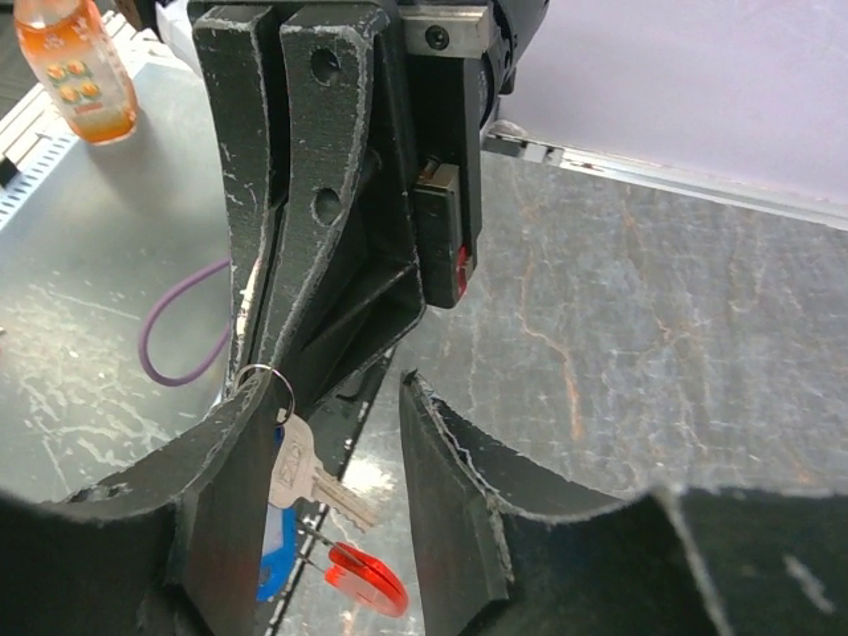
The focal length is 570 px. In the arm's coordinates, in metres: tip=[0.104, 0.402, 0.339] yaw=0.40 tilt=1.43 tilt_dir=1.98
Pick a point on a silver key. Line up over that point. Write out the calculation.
Silver key: at (308, 464)
Spot straight below the gripper: (376, 565)
Error right in the image ≈ -0.011 m
Error up in the image ≈ -0.011 m (measured parallel to the ground, though from here the point appears above the landing spot)
Image right, in the arm's axes = (cos(yaw), sin(yaw)) = (cos(0.40), sin(0.40)) = (0.921, 0.389)
Image up, in the arm's axes = (-sin(yaw), cos(yaw)) = (-0.389, 0.921)
Move = error right × image right + error up × image up = -0.011 × (0.921, 0.389) + (-0.011) × (-0.389, 0.921) = (-0.006, -0.014) m
New position = tip + move = (0.104, 0.402) + (-0.006, -0.014) = (0.098, 0.388) m
Length of the move = √((-0.006)² + (-0.014)²) = 0.015 m
Already lined up (within 0.02 m)? 0.015 < 0.02, so yes
